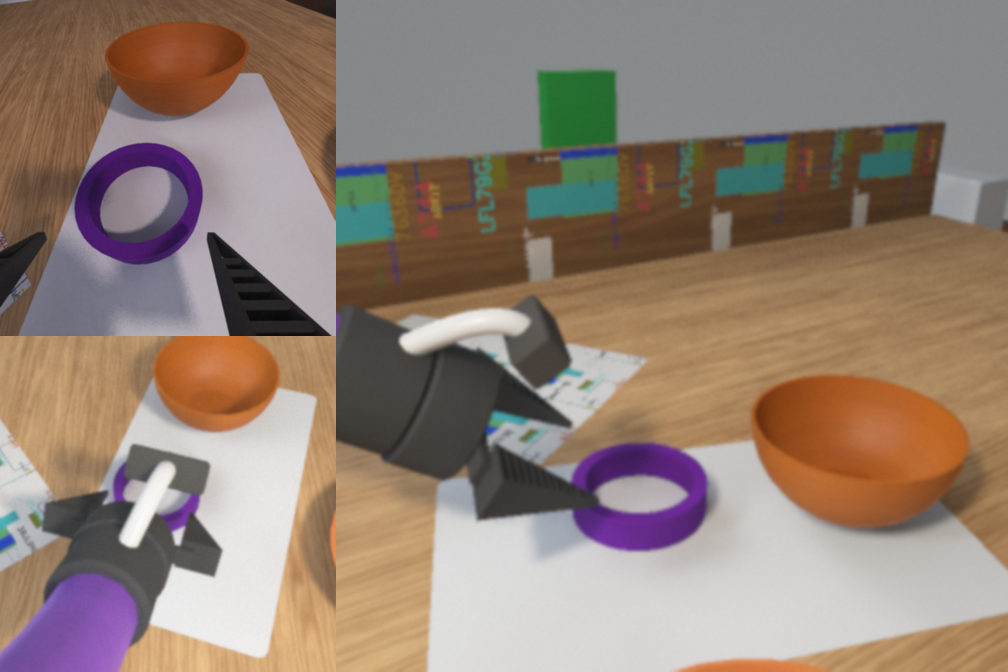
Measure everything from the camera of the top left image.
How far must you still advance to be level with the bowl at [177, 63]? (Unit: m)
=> The bowl at [177, 63]: 0.216 metres.
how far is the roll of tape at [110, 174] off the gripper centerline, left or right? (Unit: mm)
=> For the roll of tape at [110, 174]: 30 millimetres left.
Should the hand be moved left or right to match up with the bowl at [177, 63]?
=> Right, I think.
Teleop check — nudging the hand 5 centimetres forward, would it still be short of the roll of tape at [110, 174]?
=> yes
